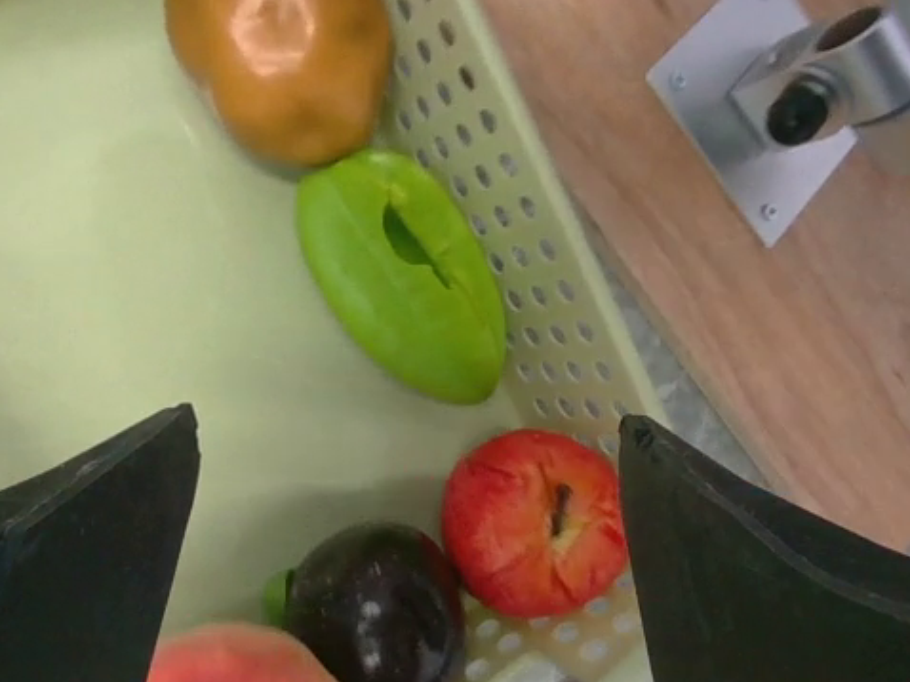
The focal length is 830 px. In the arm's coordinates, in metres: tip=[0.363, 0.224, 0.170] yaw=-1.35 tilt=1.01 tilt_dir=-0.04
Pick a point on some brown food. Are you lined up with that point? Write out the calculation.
Brown food: pixel (275, 8)
Spot straight below the gripper: (256, 411)
Error right in the image ≈ -0.008 m, after correcting for the viewing angle (in raw pixels, the point is right of the landing spot)
Error up in the image ≈ 0.122 m
Image right, in the arm's axes = (cos(yaw), sin(yaw)) = (cos(-1.35), sin(-1.35)) = (0.219, -0.976)
Image up, in the arm's axes = (-sin(yaw), cos(yaw)) = (0.976, 0.219)
Move = error right * image right + error up * image up = -0.008 * (0.219, -0.976) + 0.122 * (0.976, 0.219) = (0.117, 0.035) m
Goal = tip + move = (0.363, 0.224) + (0.117, 0.035) = (0.480, 0.259) m
Distance to move = sqrt(0.117^2 + 0.035^2) = 0.122 m
Lined up (within 0.02 m)? 0.122 >= 0.02, so no
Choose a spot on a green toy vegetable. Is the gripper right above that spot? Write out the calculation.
Green toy vegetable: pixel (393, 252)
Spot straight below the gripper: (256, 411)
Error right in the image ≈ 0.036 m
Error up in the image ≈ 0.052 m
Image right, in the arm's axes = (cos(yaw), sin(yaw)) = (cos(-1.35), sin(-1.35)) = (0.219, -0.976)
Image up, in the arm's axes = (-sin(yaw), cos(yaw)) = (0.976, 0.219)
Move = error right * image right + error up * image up = 0.036 * (0.219, -0.976) + 0.052 * (0.976, 0.219) = (0.059, -0.024) m
Goal = tip + move = (0.363, 0.224) + (0.059, -0.024) = (0.422, 0.200) m
Distance to move = sqrt(0.059^2 + (-0.024)^2) = 0.064 m
Lined up (within 0.02 m)? 0.064 >= 0.02, so no
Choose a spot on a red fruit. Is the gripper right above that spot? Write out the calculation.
Red fruit: pixel (534, 536)
Spot straight below the gripper: (256, 411)
Error right in the image ≈ 0.080 m
Error up in the image ≈ -0.040 m
Image right, in the arm's axes = (cos(yaw), sin(yaw)) = (cos(-1.35), sin(-1.35)) = (0.219, -0.976)
Image up, in the arm's axes = (-sin(yaw), cos(yaw)) = (0.976, 0.219)
Move = error right * image right + error up * image up = 0.080 * (0.219, -0.976) + (-0.040) * (0.976, 0.219) = (-0.022, -0.087) m
Goal = tip + move = (0.363, 0.224) + (-0.022, -0.087) = (0.341, 0.137) m
Distance to move = sqrt((-0.022)^2 + (-0.087)^2) = 0.090 m
Lined up (within 0.02 m)? 0.090 >= 0.02, so no
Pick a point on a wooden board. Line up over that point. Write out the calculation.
Wooden board: pixel (853, 336)
Spot straight below the gripper: (256, 411)
Error right in the image ≈ 0.290 m
Error up in the image ≈ 0.034 m
Image right, in the arm's axes = (cos(yaw), sin(yaw)) = (cos(-1.35), sin(-1.35)) = (0.219, -0.976)
Image up, in the arm's axes = (-sin(yaw), cos(yaw)) = (0.976, 0.219)
Move = error right * image right + error up * image up = 0.290 * (0.219, -0.976) + 0.034 * (0.976, 0.219) = (0.097, -0.276) m
Goal = tip + move = (0.363, 0.224) + (0.097, -0.276) = (0.460, -0.052) m
Distance to move = sqrt(0.097^2 + (-0.276)^2) = 0.293 m
Lined up to begin with (within 0.02 m)? 0.293 >= 0.02, so no
